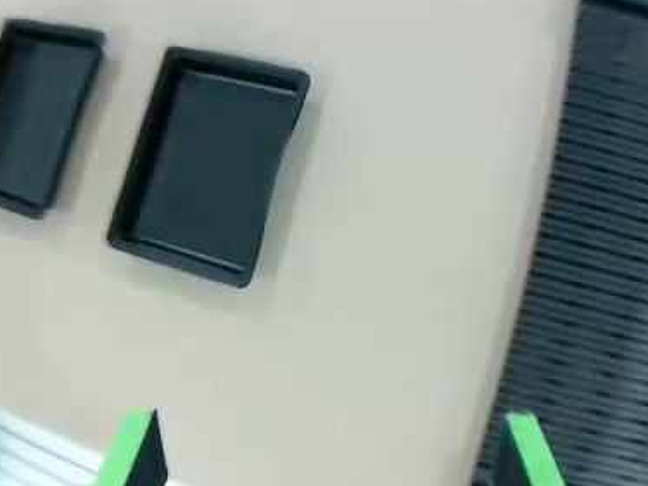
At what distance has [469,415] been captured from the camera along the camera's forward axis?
488mm

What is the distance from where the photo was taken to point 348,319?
512 mm

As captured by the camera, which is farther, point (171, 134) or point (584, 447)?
point (171, 134)

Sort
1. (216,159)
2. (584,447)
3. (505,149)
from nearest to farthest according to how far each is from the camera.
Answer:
(584,447) < (505,149) < (216,159)

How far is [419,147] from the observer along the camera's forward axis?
511 mm

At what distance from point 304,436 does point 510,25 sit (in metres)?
0.401

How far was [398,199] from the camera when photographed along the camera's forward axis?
0.511 m

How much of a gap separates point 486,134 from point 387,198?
100 mm

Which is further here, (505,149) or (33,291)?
(33,291)

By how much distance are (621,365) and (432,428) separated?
0.538ft

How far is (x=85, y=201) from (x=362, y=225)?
0.874 feet

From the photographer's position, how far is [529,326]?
46.6 cm

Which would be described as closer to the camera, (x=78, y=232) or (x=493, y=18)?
(x=493, y=18)

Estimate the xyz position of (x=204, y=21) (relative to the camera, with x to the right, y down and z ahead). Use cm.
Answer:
(-11.3, -21.0, 55.4)

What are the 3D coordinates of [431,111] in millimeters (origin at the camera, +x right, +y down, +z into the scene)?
(91, -112, 512)

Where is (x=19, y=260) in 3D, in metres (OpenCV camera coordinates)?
(-0.307, 0.016, 0.573)

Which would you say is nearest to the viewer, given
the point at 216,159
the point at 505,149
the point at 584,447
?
the point at 584,447

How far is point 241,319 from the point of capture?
1.733 ft

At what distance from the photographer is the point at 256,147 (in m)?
0.536

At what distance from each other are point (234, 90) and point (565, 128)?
0.290 metres

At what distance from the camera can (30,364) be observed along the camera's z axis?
0.565m

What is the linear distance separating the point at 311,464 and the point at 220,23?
1.341ft

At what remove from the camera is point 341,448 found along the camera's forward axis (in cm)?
50.5
